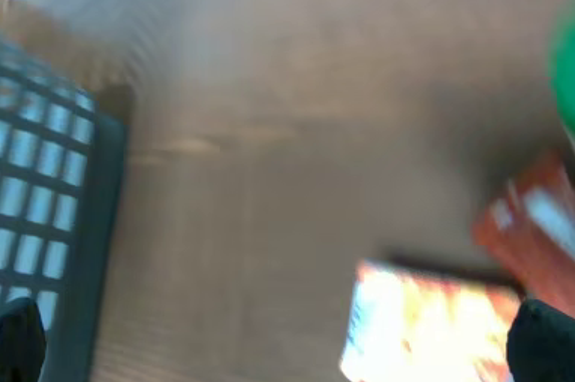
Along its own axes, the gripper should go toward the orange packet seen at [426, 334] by 6.8 cm to the right and 9.1 cm down.
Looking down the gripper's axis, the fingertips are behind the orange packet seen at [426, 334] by 8.5 cm.
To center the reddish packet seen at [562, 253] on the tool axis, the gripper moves 11.9 cm to the right and 5.1 cm down.
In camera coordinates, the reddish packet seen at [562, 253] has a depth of 19.8 cm.
